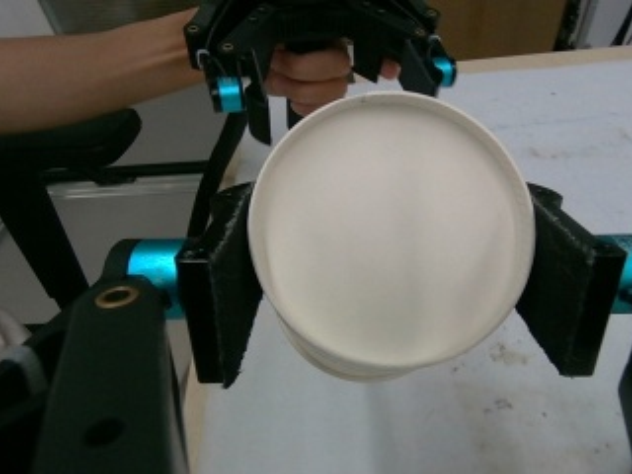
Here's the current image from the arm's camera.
> Range to the white paper cup?
[a] 3.7 in
[b] 1.4 in
[c] 2.3 in
[d] 0.9 in
[a] 3.7 in
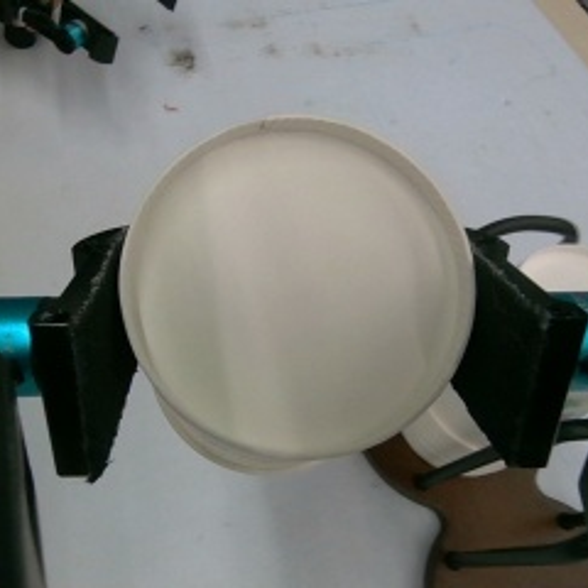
> Range to the white paper cup at (297, 263)?
[a] 1.8 in
[b] 3.7 in
[b] 3.7 in
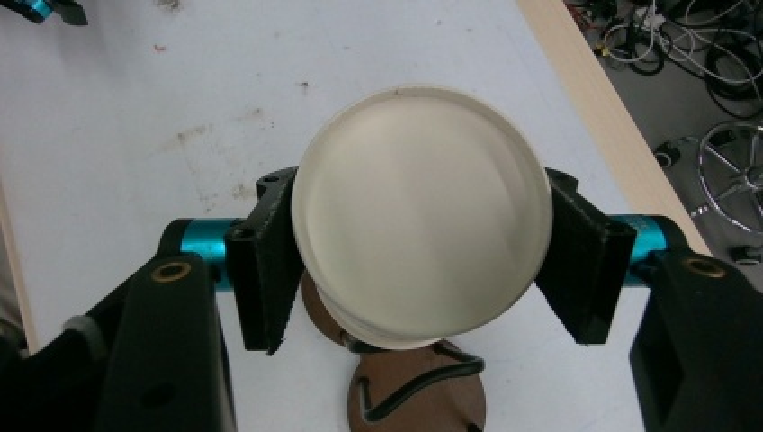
> Range to the white cup?
[a] 1.7 in
[b] 3.8 in
[c] 2.5 in
[b] 3.8 in
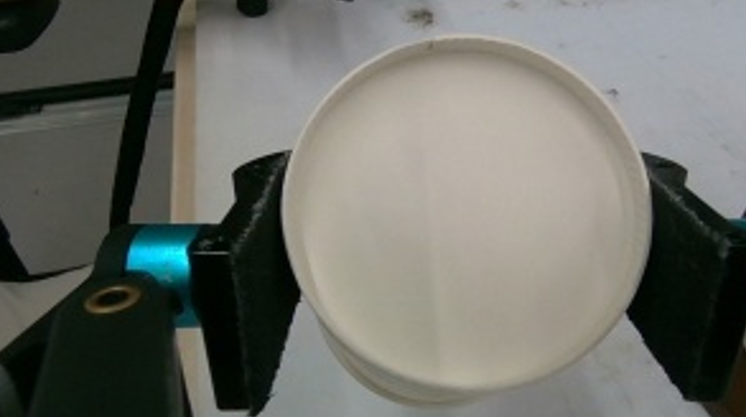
> Range to the white paper cup at (467, 189)?
[a] 3.7 in
[b] 6.3 in
[a] 3.7 in
